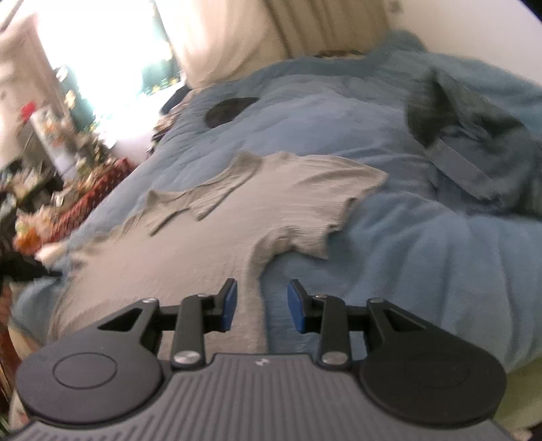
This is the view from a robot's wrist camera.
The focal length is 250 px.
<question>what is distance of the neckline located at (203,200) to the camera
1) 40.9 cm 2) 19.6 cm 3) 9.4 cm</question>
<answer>1</answer>
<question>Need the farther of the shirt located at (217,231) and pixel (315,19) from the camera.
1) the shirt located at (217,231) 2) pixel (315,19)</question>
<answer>2</answer>
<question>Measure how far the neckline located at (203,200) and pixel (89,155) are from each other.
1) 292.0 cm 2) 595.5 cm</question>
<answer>1</answer>
